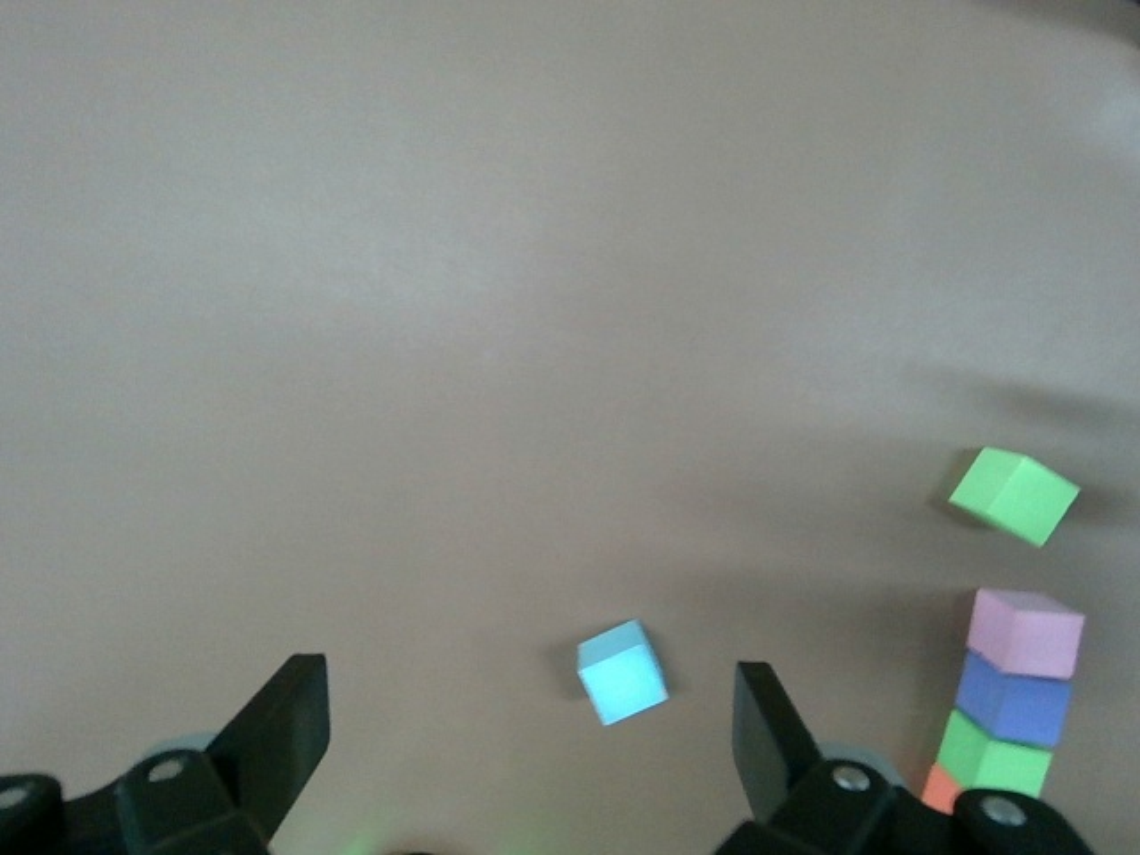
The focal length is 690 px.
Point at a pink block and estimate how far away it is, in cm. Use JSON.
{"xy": [1026, 633], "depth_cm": 60.5}
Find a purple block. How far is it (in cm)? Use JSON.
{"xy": [1016, 708], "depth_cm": 61.5}
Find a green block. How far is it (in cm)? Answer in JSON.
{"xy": [1007, 488], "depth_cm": 59.2}
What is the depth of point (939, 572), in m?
0.670
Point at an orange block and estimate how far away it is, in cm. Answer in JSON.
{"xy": [939, 793], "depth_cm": 67.2}
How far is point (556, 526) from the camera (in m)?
0.661
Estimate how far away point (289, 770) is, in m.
0.132
